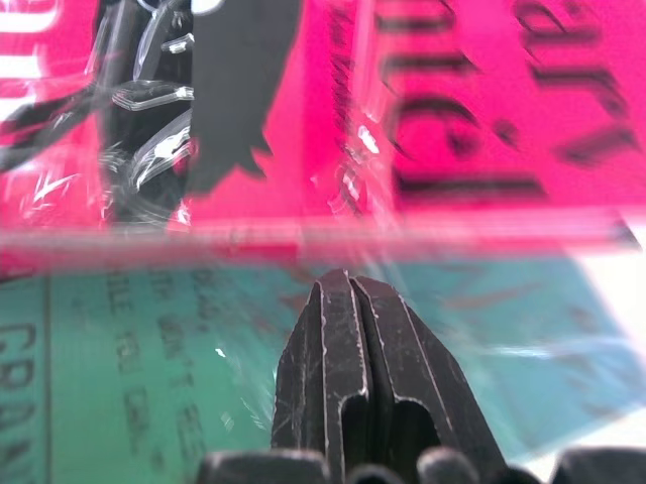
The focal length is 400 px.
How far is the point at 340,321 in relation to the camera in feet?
0.232

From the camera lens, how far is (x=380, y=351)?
6.7 cm

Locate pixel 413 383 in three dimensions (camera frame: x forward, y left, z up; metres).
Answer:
(0.062, -0.015, -0.022)

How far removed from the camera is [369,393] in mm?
61

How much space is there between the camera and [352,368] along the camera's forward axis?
6.3cm

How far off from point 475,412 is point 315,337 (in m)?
0.028

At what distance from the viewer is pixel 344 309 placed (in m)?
0.074

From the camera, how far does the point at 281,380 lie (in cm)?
6.7

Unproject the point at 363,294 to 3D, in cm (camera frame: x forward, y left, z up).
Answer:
(7.9, -0.9, -1.1)

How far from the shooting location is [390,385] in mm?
61

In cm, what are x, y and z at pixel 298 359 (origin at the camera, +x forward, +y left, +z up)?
(6.8, 0.3, -2.0)

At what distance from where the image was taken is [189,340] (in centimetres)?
10.7

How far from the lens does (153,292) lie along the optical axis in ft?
0.353

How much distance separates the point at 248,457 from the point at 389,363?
2.6 cm
